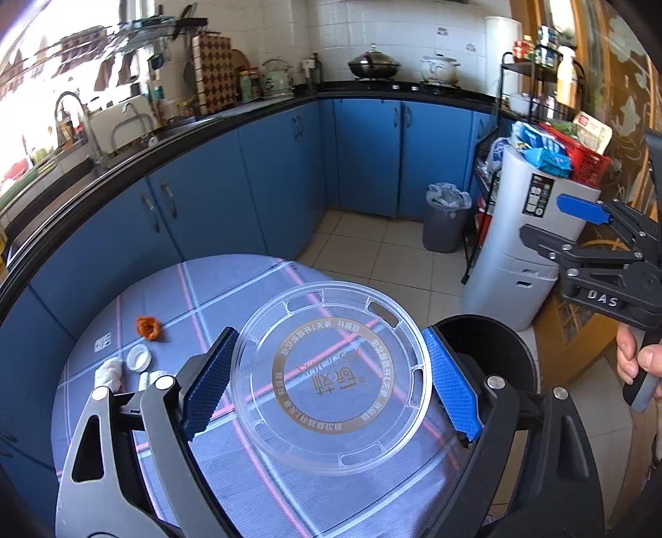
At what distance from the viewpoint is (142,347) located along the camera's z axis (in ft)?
0.903

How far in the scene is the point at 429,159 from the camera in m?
1.208

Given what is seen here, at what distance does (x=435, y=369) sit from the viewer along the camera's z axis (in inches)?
3.89

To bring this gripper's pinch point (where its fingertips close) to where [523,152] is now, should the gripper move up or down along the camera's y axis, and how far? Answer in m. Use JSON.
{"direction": "up", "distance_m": 0.359}

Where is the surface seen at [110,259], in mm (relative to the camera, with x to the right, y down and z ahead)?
(-476, -16, 402)

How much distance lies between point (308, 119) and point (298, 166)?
0.262m

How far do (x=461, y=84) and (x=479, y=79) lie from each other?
0.470 ft

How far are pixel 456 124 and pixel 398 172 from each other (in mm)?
433

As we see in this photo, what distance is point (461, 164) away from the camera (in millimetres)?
1155

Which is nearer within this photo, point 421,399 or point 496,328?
point 421,399

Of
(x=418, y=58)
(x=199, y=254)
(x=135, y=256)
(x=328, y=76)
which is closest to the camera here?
(x=135, y=256)

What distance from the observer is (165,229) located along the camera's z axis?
0.548m

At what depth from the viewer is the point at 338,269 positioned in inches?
49.63

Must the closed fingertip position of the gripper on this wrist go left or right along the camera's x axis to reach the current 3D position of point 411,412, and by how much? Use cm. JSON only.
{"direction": "right", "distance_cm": 3.7}

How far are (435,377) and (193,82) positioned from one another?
1.357 meters

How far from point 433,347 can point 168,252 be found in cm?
66.7

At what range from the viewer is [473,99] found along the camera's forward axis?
1.242 m

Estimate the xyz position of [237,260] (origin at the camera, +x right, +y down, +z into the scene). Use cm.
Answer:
(-15.5, -1.1, 41.2)

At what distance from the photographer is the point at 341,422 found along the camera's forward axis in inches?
3.92

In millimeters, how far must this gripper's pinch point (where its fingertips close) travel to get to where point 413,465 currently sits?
174

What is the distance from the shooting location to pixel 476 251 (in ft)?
3.221

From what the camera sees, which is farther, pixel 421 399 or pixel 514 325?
pixel 514 325

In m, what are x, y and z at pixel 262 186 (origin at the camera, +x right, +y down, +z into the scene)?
(-0.255, -0.305, 0.916)

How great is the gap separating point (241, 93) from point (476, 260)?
5.285 feet

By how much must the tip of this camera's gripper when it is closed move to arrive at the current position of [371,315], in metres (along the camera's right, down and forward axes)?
(0.021, -0.010, -0.005)

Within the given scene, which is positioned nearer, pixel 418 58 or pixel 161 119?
pixel 161 119

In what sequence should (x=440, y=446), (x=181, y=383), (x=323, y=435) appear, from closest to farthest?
1. (x=181, y=383)
2. (x=323, y=435)
3. (x=440, y=446)
